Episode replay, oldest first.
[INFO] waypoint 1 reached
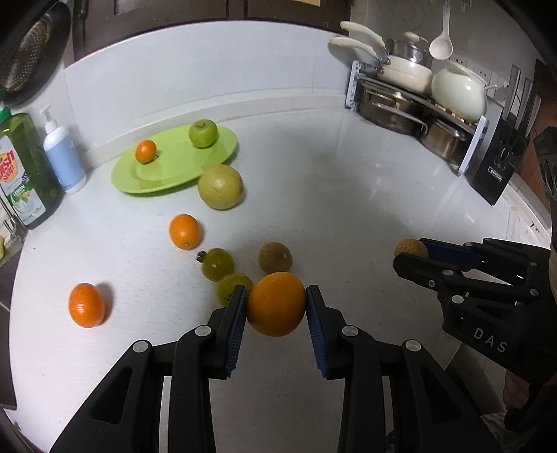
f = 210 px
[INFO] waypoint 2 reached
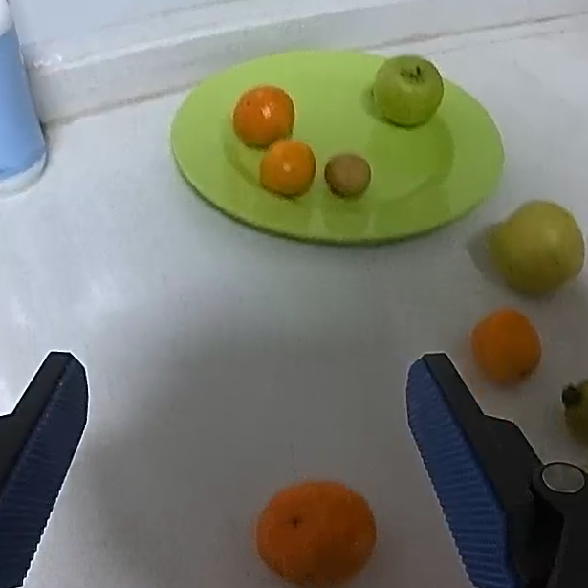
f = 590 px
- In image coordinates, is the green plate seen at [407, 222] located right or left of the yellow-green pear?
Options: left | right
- left
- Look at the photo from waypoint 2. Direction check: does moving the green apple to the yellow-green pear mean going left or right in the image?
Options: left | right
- right
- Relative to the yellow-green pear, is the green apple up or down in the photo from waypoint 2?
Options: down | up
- up
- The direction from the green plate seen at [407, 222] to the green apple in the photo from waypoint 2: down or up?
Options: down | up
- up
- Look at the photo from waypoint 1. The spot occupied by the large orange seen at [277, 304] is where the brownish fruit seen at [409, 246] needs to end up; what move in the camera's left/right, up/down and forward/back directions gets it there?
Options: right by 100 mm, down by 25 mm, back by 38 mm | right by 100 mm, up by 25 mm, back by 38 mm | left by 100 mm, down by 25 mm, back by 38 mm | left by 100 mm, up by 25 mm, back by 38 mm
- left by 100 mm, down by 25 mm, back by 38 mm
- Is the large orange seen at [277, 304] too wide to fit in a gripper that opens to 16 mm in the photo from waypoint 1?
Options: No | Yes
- Yes
